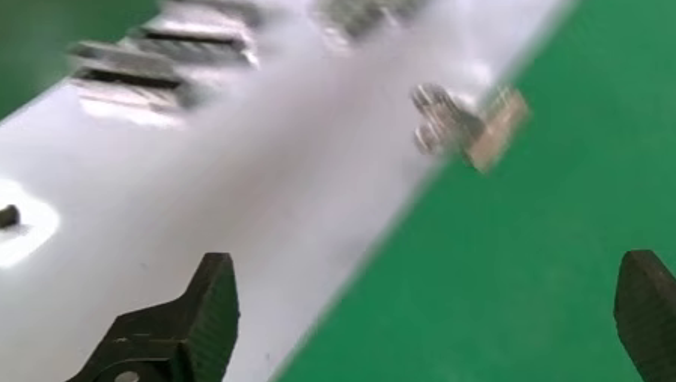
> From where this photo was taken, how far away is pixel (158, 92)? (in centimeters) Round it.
Approximately 61 cm.
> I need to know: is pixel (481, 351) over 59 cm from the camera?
No.
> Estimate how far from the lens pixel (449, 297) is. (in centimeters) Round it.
31 cm.
